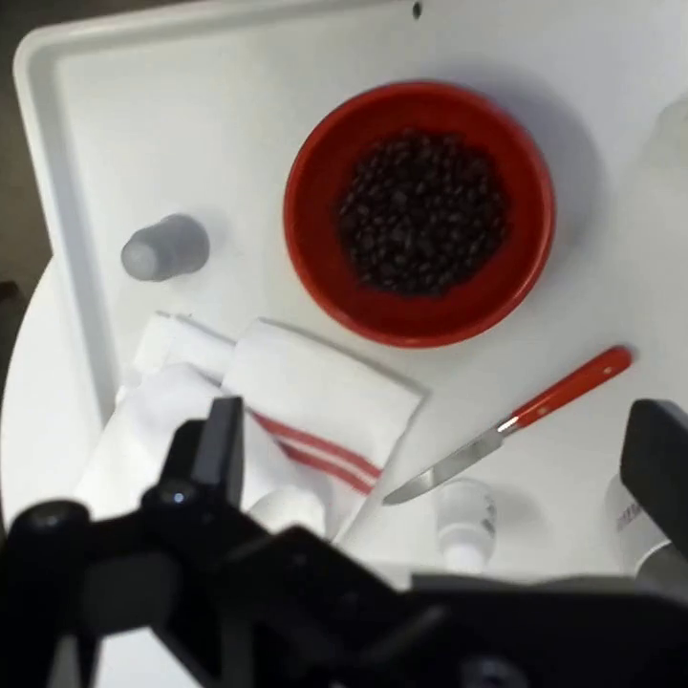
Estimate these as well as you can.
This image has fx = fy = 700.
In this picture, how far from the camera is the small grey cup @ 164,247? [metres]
Roughly 0.482m.
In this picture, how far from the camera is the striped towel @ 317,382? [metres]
Roughly 0.530m.
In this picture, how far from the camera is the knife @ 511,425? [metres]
Roughly 0.505m.
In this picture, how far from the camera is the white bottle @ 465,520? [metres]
Roughly 0.502m.
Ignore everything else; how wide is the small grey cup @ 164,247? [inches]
Looks like 1.5in.
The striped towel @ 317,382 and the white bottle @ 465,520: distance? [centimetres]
The distance is about 14.6cm.
